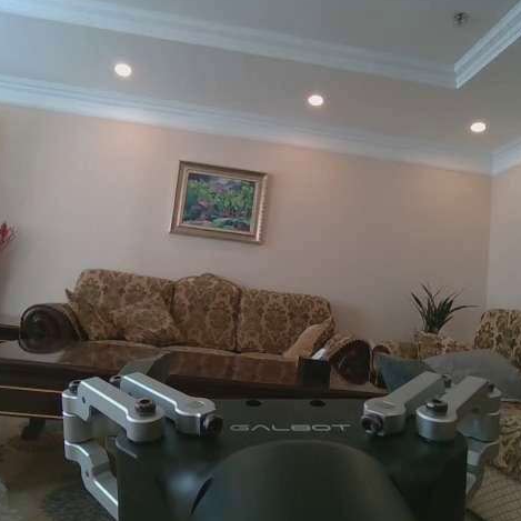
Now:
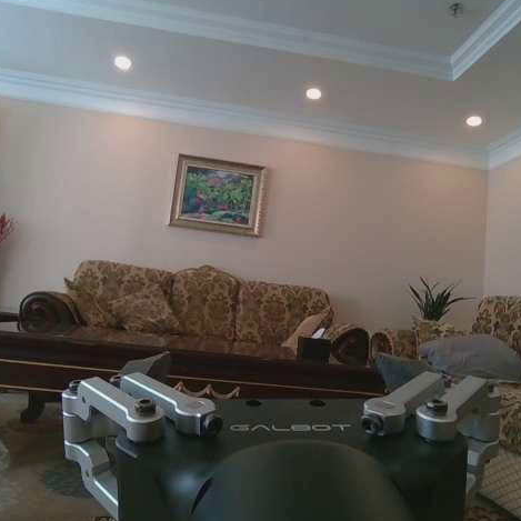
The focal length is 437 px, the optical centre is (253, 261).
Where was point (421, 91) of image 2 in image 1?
[424, 99]
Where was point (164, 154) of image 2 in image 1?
[165, 161]
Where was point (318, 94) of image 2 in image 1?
[320, 101]
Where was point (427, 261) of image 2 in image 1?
[429, 268]
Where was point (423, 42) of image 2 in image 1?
[427, 51]
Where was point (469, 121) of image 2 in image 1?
[473, 127]
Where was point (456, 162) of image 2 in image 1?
[459, 168]
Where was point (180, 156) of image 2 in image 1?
[181, 162]
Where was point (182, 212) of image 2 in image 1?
[183, 219]
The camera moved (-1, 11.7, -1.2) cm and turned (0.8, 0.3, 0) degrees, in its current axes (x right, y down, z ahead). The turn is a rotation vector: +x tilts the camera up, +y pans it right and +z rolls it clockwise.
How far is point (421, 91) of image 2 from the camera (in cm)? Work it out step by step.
Match in image 1: (424, 99)
Lens distortion: small
Without the rotation = (424, 99) rotated by (-0.8, -0.3, 0) degrees = (421, 106)
Disparity in y = 106 - 91 = 15 px
Pixels from centre = 106 - 261 = -155 px
Depth = (focal length * move down - pixels from centre * move ahead) / disparity = (437 * 11.7 - (-155) * (-1.2)) / 15 = (5112.9 - 186) / 15 = 4926.9 / 15 = 328.5 cm
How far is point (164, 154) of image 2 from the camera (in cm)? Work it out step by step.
Match in image 1: (165, 161)
Lens distortion: small
Without the rotation = (165, 161) rotated by (-0.8, -0.3, 0) degrees = (163, 167)
Disparity in y = 167 - 154 = 13 px
Pixels from centre = 167 - 261 = -94 px
Depth = (focal length * move down - pixels from centre * move ahead) / disparity = (437 * 11.7 - (-94) * (-1.2)) / 13 = (5112.9 - 112.8) / 13 = 5000.1 / 13 = 384.6 cm
